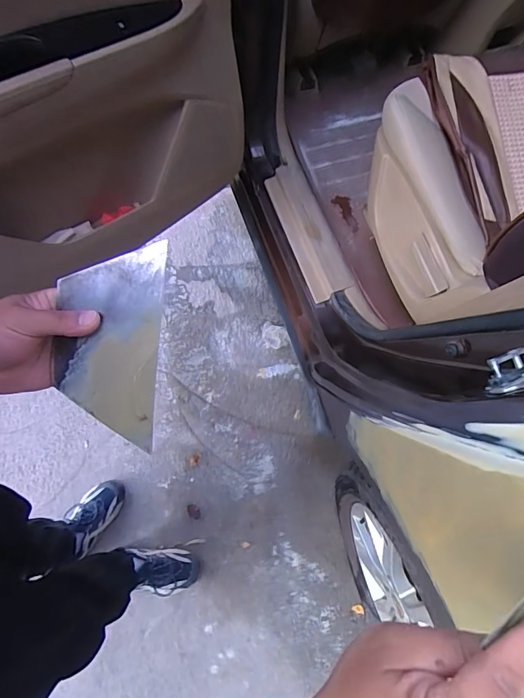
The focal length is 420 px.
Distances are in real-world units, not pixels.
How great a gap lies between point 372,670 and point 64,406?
1309mm

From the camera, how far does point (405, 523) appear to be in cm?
58.4

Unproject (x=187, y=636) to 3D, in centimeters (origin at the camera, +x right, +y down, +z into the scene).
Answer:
(-19.9, 76.7, 111.5)

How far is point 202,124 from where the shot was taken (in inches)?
34.54

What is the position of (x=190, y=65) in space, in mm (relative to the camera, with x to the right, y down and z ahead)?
(-126, -501, 737)

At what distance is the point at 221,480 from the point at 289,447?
0.757 ft

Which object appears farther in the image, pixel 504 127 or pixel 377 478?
pixel 504 127

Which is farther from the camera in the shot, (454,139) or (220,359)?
(220,359)

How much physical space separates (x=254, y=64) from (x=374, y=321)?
2.347 feet

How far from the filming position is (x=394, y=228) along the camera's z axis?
89.2 cm

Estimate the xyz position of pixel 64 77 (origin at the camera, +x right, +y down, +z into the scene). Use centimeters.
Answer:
(-28.3, -38.9, 59.9)

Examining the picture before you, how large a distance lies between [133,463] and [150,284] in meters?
1.06

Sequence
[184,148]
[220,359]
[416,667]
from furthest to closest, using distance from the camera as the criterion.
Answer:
[220,359]
[184,148]
[416,667]

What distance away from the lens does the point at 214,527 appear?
1222 millimetres

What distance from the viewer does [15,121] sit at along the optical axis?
590 mm

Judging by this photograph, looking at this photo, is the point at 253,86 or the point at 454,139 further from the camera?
the point at 253,86

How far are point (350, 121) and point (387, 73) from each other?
186mm

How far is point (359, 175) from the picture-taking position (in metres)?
1.20

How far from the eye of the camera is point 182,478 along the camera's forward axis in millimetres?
1264

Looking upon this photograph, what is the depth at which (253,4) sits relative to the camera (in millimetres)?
936

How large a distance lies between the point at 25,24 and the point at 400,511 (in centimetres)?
85.8

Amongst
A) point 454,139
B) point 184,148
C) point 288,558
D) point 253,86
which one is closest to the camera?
point 454,139

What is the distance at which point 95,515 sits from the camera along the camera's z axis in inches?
45.43
